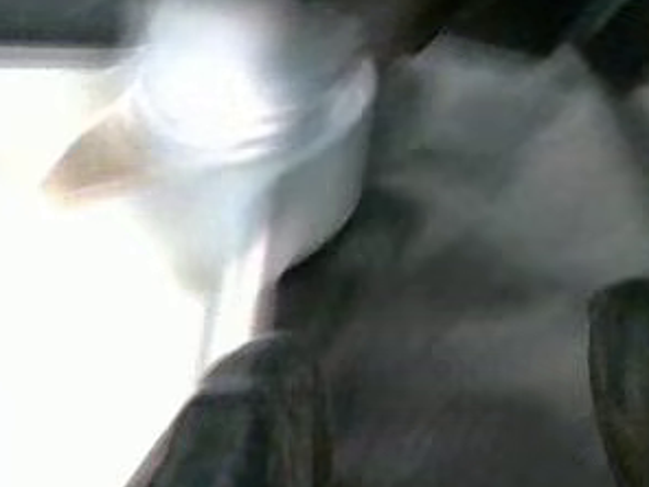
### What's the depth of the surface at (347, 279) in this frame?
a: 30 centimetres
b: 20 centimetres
b

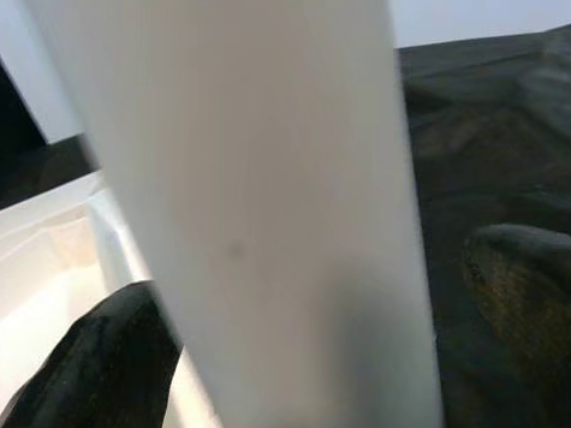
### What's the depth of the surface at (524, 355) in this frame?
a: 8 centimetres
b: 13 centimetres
a

